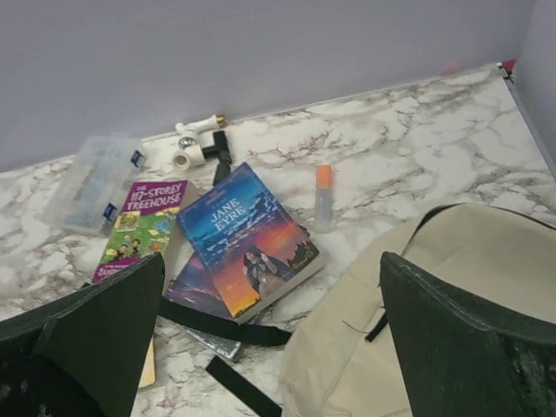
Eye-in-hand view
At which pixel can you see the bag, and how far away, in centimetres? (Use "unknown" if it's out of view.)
(x=357, y=363), 45.2 centimetres
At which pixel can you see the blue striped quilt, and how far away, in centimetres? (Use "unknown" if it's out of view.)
unknown
